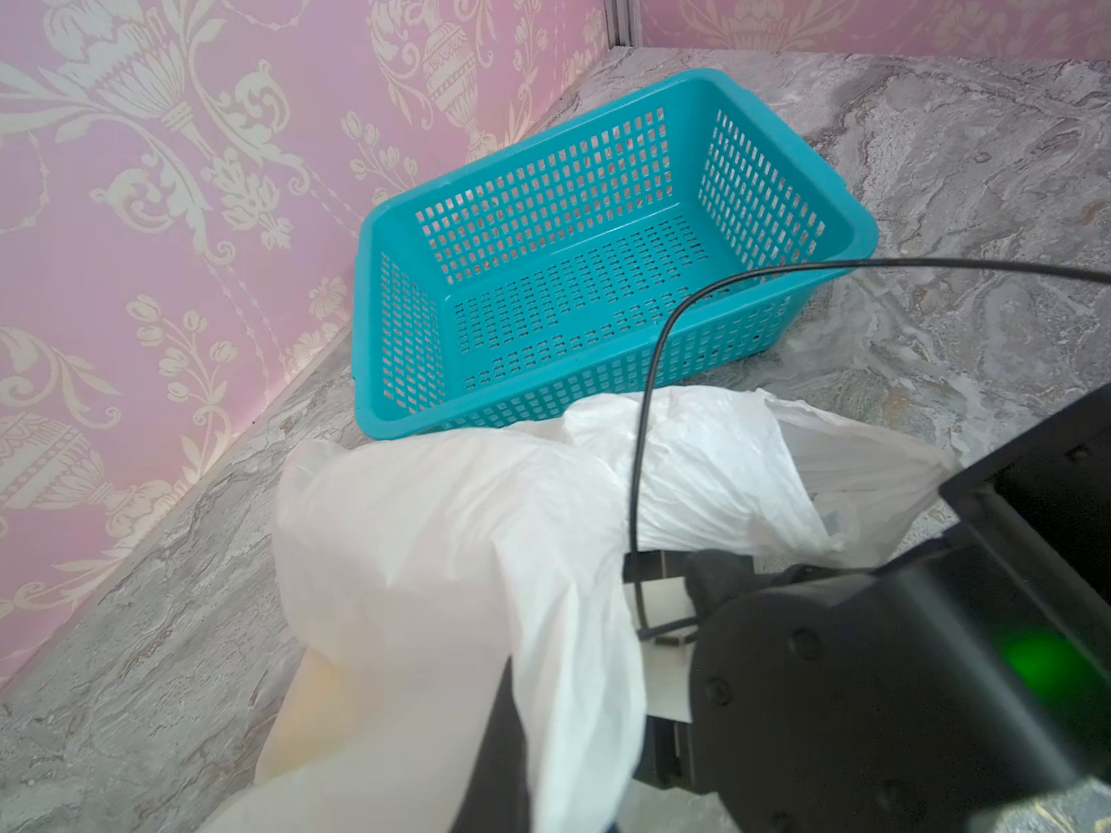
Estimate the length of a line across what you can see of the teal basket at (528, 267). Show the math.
Real size ≈ 35.8 cm
Opposite edges: (352, 365), (822, 159)
Size in pixels = sqrt((822 - 352)^2 + (365 - 159)^2) = 513 px
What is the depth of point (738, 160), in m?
0.39
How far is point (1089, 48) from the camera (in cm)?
47.1
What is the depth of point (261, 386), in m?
0.53
